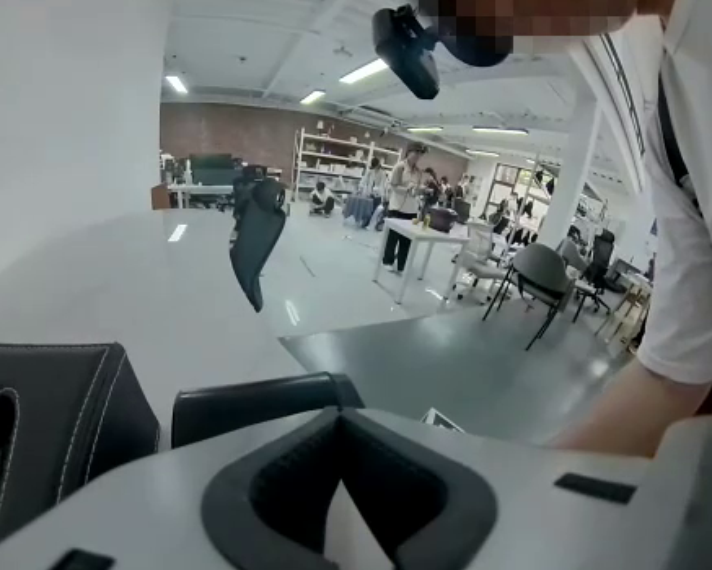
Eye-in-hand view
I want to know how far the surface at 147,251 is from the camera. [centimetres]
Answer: 40 centimetres.
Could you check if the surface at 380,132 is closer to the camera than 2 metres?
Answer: No.
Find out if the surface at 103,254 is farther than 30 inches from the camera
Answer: No.
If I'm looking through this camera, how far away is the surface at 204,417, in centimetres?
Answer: The depth is 12 centimetres.
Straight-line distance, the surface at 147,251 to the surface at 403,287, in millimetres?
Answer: 2362 millimetres
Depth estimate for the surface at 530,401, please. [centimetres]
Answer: The depth is 132 centimetres.
